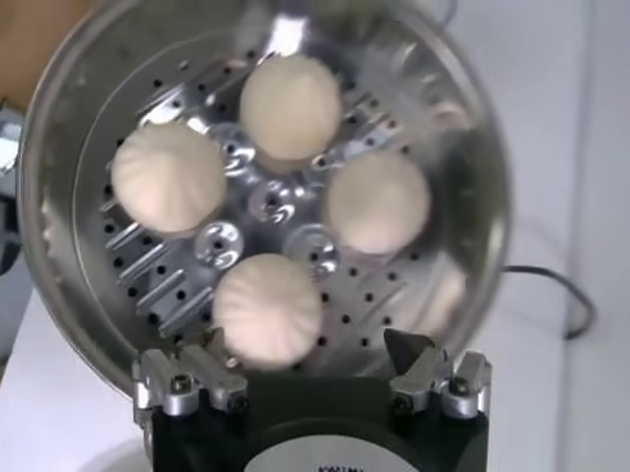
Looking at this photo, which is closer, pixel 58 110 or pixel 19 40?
pixel 58 110

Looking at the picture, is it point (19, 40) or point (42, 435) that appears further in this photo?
point (19, 40)

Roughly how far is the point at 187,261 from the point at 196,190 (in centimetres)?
5.6

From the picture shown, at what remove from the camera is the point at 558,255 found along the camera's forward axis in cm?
53.3

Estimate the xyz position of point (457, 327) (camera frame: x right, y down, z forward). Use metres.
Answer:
(0.086, 0.056, 0.262)

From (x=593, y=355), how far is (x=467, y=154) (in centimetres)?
35.9

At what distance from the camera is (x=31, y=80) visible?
1156mm

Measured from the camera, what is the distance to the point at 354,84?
348mm

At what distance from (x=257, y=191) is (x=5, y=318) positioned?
2.692ft

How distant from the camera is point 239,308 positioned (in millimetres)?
255

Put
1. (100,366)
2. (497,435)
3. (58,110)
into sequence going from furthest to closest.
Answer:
(497,435)
(58,110)
(100,366)

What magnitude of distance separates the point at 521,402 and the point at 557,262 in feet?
0.567

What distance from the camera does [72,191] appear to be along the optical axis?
27.9 cm

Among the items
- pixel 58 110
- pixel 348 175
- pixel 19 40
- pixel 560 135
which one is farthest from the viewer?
pixel 19 40

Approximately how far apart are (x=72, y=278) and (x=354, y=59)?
265mm

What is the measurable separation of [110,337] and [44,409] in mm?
209

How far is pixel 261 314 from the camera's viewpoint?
0.255m

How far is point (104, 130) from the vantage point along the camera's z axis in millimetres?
296

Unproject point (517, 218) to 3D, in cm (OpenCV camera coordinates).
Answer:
(24.6, -2.1, 53.0)

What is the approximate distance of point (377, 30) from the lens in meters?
0.311

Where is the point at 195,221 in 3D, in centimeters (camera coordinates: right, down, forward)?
(-8.2, -1.0, 28.1)

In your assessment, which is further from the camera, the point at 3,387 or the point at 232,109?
the point at 3,387

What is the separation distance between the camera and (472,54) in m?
0.561
